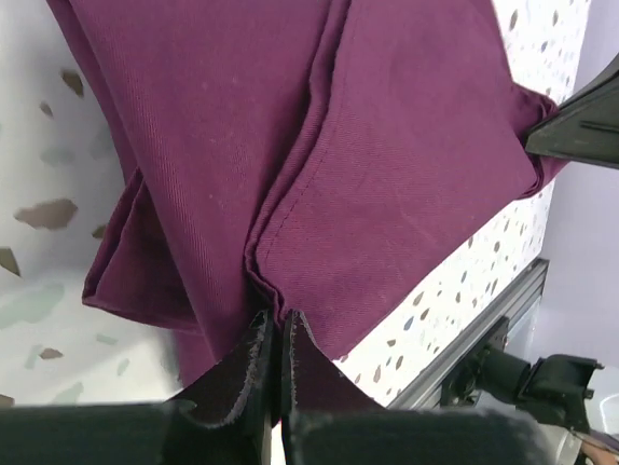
Measured from the camera, point column 383, row 81 is 20 centimetres away.
Between point column 465, row 167 and point column 81, row 176, the one closer to the camera is point column 81, row 176.
Looking at point column 372, row 290 and point column 467, row 378, what sits nearer the lens is point column 372, row 290.
Seen from the camera, point column 425, row 303 lies at a depth of 44 centimetres.
The camera's distance to point column 335, row 208 comes out to 17 centimetres.
